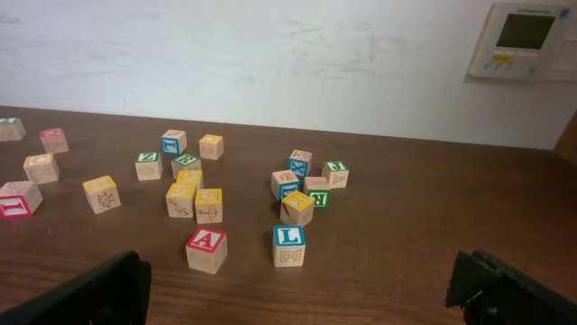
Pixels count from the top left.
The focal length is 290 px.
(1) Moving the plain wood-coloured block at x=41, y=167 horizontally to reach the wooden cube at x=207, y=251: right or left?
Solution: right
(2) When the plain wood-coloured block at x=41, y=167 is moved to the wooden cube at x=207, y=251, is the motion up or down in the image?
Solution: down
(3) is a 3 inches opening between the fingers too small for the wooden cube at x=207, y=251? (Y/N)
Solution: N
